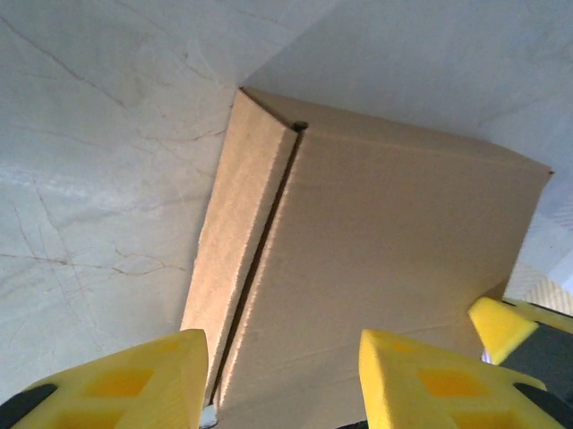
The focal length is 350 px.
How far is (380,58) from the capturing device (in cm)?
15.4

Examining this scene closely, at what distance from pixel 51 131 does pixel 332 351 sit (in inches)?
6.08

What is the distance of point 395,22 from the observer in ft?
0.480

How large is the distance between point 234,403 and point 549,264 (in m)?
0.596

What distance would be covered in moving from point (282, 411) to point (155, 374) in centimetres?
14.0

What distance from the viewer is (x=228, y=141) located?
136mm

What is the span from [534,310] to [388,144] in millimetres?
180

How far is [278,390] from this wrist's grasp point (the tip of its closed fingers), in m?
0.095

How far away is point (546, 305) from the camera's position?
24.56 inches

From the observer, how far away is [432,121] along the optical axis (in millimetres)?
196

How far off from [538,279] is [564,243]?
0.287 ft

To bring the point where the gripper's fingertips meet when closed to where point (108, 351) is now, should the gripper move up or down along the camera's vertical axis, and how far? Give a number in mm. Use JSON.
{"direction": "down", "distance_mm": 34}

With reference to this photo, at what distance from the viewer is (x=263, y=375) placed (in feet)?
0.532

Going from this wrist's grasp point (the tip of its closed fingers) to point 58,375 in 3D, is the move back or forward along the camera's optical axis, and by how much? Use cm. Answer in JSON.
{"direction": "back", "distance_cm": 2.6}

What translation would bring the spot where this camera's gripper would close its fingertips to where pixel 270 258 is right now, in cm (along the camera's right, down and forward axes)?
(-0.5, -1.9, 3.7)

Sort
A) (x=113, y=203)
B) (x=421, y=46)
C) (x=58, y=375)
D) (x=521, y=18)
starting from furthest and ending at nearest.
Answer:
1. (x=521, y=18)
2. (x=421, y=46)
3. (x=113, y=203)
4. (x=58, y=375)

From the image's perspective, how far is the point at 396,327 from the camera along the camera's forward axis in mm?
198

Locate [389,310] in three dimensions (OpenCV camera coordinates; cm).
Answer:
(5.8, 5.1, 18.7)

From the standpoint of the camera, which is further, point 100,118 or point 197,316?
point 197,316

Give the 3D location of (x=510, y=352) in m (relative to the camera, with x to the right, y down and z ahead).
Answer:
(0.131, 0.079, 0.199)

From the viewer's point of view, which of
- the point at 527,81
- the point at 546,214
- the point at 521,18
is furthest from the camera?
the point at 546,214

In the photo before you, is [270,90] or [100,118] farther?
[270,90]

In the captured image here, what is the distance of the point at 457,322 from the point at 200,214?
0.610 ft

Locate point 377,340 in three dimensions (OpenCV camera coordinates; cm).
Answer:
(2.2, 2.9, 8.1)

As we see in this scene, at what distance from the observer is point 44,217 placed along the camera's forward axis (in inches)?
4.81

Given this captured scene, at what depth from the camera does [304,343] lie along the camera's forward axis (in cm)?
16.6
